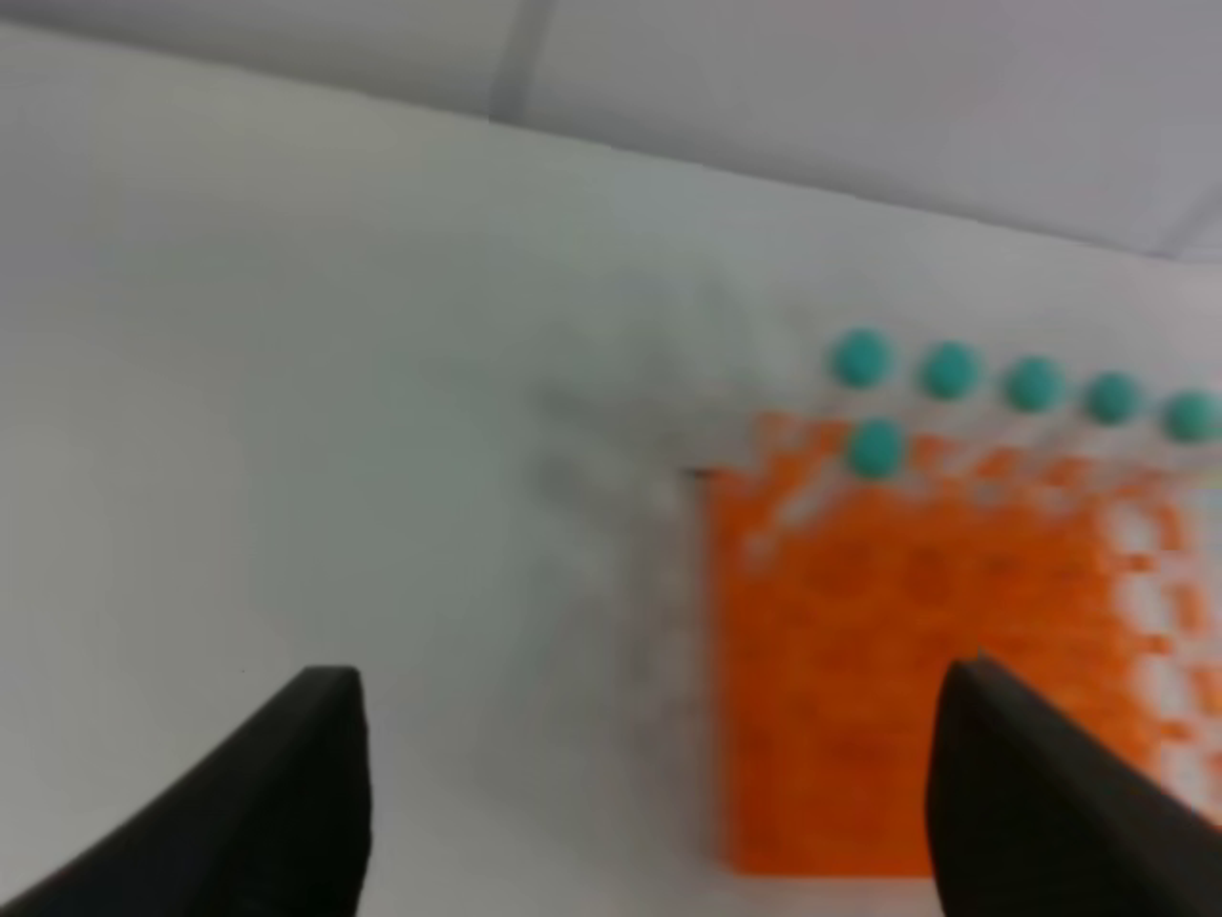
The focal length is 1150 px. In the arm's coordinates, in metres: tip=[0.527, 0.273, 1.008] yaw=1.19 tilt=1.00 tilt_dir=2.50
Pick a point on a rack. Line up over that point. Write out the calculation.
Rack: pixel (917, 650)
Spot straight below the gripper: below the picture
Gap right in the picture ≈ 0.228 m
Gap up in the picture ≈ 0.140 m
Picture right, in the arm's axes = (cos(yaw), sin(yaw)) = (cos(1.19), sin(1.19)) = (0.372, 0.928)
Picture up, in the arm's axes = (-sin(yaw), cos(yaw)) = (-0.928, 0.372)
Move = gap right · picture right + gap up · picture up = 0.228 · (0.372, 0.928) + 0.140 · (-0.928, 0.372) = (-0.045, 0.264) m
Goal = tip + move = (0.527, 0.273) + (-0.045, 0.264) = (0.482, 0.537) m
Length of the move = √((-0.045)² + 0.264²) = 0.268 m
Lined up already (within 0.02 m)? 0.268 ≥ 0.02, so no
